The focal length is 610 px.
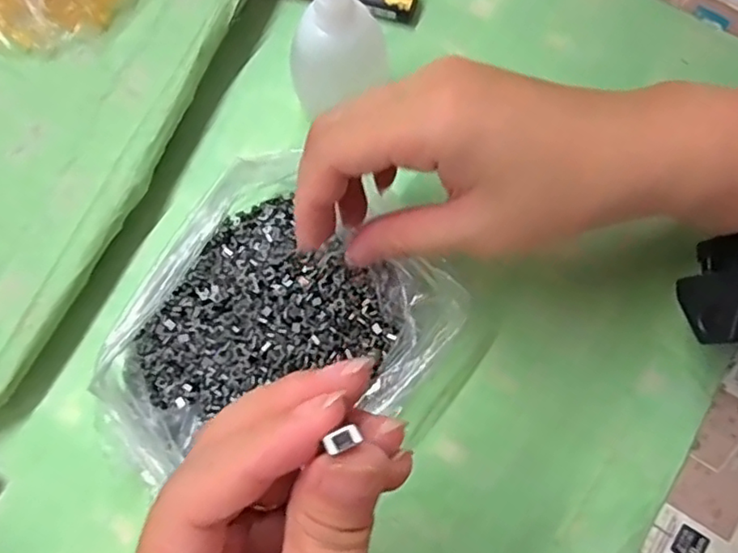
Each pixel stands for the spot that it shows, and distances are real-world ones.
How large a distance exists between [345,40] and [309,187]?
0.275 ft

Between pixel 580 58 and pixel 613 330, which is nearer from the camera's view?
pixel 613 330

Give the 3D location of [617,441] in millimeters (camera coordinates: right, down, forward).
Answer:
(109, 72, 264)

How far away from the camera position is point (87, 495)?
26.8 cm

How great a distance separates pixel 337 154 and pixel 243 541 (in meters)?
0.120

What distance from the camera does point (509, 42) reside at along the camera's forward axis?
12.93 inches

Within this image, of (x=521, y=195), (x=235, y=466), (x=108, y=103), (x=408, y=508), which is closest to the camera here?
(x=235, y=466)

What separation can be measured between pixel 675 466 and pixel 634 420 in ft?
0.081

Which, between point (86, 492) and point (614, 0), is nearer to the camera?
point (86, 492)

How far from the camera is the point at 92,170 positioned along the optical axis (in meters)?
0.304

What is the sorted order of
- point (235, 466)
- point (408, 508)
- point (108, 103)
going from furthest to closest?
point (108, 103) > point (408, 508) > point (235, 466)

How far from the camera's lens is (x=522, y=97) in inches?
8.00

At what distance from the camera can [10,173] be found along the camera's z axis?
305 mm

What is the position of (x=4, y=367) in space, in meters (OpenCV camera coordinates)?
(-0.153, 0.039, 0.260)

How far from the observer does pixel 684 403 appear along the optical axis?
0.270 meters

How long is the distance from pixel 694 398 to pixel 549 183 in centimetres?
13.8

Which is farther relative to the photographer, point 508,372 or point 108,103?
point 108,103

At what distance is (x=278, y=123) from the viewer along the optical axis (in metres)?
0.316

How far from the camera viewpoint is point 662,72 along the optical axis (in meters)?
0.324

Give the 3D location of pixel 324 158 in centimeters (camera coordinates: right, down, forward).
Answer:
(-1.5, -3.9, 20.6)

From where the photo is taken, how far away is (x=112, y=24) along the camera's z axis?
1.082 ft

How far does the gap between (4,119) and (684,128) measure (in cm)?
31.2

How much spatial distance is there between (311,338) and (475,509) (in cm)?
10.2
